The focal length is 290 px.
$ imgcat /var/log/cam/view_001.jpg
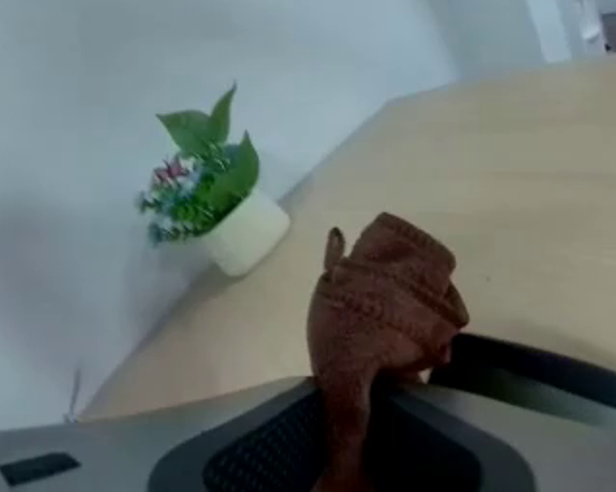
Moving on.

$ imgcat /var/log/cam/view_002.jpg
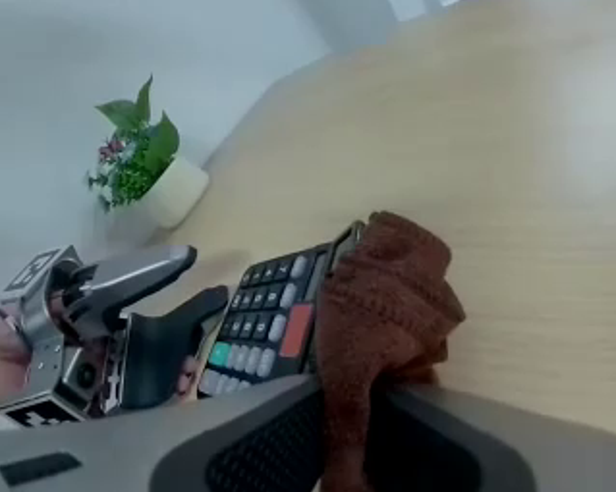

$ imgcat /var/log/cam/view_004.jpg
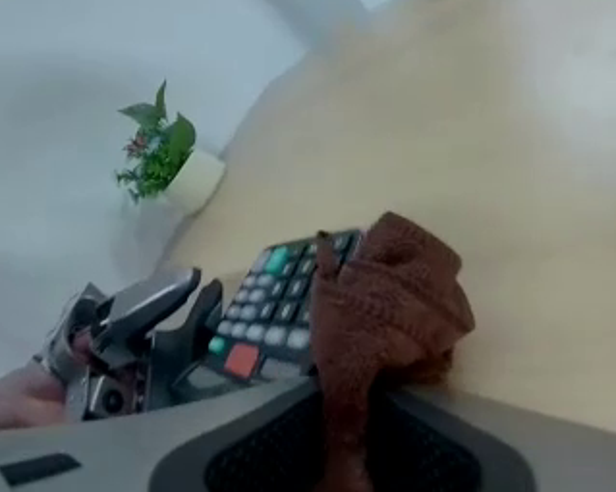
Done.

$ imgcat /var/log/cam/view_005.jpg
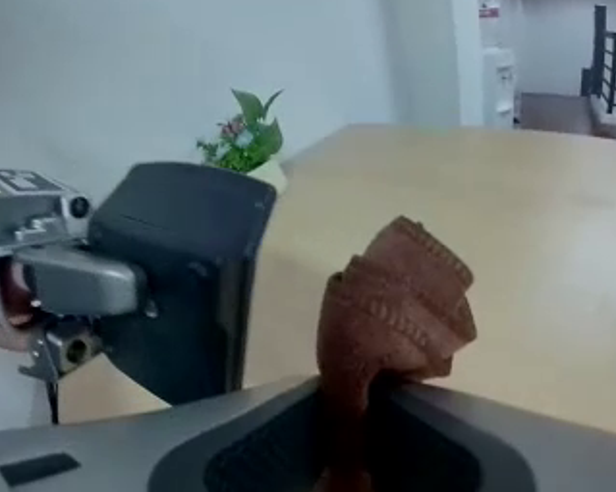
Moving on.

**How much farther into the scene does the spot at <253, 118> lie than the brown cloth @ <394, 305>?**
44.0 cm

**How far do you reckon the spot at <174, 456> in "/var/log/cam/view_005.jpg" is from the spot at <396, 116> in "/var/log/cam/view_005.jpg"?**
134.7 cm

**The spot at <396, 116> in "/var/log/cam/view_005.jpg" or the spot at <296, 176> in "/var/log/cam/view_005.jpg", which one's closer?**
The spot at <296, 176> in "/var/log/cam/view_005.jpg"

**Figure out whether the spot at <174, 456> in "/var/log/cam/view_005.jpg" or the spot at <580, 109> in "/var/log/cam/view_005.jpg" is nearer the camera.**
The spot at <174, 456> in "/var/log/cam/view_005.jpg"

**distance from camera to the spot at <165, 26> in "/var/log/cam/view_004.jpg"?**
63.8 cm

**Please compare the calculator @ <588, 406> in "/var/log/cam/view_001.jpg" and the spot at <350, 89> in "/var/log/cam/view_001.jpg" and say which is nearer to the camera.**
The calculator @ <588, 406> in "/var/log/cam/view_001.jpg"

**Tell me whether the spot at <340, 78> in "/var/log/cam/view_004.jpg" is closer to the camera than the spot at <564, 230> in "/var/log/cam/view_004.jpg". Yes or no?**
No

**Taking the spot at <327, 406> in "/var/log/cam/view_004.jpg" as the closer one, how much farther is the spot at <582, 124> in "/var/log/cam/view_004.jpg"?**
2.3 cm

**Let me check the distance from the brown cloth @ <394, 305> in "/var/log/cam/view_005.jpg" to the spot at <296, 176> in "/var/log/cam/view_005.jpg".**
61.5 cm

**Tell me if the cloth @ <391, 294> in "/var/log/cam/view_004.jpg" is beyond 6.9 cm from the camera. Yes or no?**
Yes

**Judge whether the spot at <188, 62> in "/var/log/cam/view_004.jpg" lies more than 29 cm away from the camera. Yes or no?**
Yes

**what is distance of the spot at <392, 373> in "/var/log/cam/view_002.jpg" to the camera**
9.7 cm

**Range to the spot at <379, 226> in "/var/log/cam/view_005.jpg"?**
43.9 cm

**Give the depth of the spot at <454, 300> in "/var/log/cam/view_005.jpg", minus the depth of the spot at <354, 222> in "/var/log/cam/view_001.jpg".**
-24.2 cm

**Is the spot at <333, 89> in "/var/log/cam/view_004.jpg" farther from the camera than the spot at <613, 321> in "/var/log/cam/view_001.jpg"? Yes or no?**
Yes

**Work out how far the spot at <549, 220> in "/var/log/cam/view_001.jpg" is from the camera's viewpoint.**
16.9 cm

